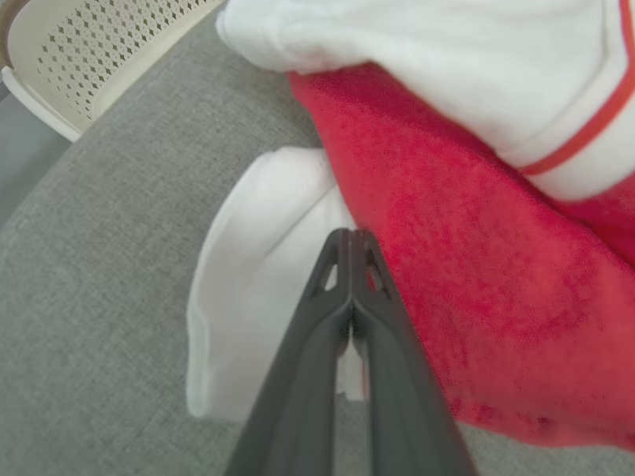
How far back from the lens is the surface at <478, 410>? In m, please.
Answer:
Depth: 0.104 metres.
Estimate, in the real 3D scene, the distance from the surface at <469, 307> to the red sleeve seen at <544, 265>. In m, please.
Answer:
Estimated: 0.021 metres.
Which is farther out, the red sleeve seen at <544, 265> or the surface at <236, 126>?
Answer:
That would be the surface at <236, 126>.
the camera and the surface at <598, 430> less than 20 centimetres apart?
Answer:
yep
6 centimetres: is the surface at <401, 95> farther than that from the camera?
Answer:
yep
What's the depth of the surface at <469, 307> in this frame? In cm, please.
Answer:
I'd estimate 9.6 centimetres.
